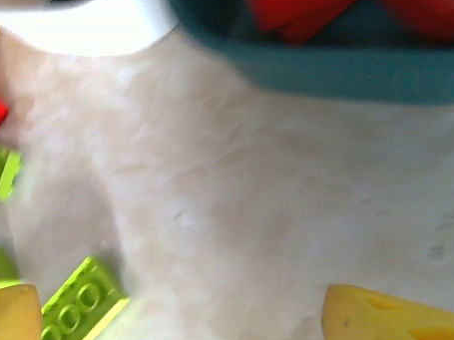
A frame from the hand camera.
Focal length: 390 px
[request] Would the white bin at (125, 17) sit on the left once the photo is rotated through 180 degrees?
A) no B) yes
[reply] A)
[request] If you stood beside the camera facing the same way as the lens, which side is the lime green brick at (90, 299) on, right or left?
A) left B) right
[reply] A)
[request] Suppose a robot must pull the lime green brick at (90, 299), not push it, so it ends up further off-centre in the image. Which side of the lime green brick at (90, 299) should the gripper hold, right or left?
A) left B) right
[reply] A)
